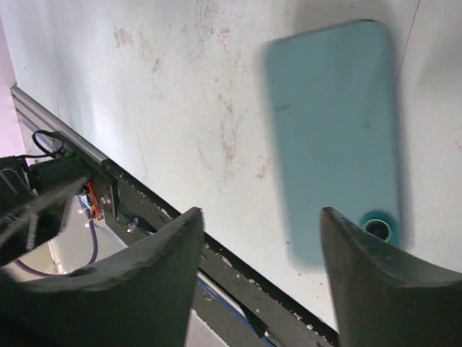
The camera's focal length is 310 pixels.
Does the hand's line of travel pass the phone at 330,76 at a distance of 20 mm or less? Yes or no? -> No.
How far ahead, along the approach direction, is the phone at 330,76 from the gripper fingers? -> Roughly 0.079 m.
